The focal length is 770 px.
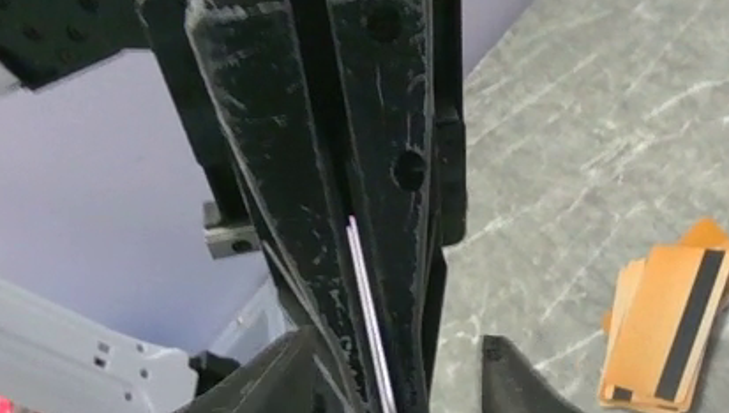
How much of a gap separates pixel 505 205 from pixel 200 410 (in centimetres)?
49.2

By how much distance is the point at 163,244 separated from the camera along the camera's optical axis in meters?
0.801

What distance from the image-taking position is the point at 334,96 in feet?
0.563

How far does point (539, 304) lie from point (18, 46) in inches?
13.60

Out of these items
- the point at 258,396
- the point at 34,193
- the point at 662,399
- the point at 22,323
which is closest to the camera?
the point at 258,396

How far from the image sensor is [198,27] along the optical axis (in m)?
0.158

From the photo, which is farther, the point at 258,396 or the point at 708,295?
the point at 708,295

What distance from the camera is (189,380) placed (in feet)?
1.670

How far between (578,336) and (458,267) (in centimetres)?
14.7

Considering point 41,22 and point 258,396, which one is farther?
point 41,22

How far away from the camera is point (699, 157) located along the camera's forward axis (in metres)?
0.447

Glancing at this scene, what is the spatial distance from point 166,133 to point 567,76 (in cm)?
37.1

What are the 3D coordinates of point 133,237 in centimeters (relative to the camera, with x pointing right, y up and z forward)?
(-23.1, -3.2, 78.9)

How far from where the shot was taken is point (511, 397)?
0.340ft

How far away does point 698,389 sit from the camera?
0.374m

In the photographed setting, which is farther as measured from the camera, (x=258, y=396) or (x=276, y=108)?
(x=276, y=108)

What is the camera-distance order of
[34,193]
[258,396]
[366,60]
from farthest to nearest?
[34,193]
[366,60]
[258,396]

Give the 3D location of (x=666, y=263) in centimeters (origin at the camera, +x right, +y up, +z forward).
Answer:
(17.1, -3.2, 41.9)

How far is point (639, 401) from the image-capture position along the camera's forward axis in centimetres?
39.2

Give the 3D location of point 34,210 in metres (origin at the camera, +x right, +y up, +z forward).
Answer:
(-0.312, -0.005, 0.752)

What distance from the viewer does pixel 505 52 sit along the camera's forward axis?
0.682 meters

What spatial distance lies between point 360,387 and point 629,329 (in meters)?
0.287
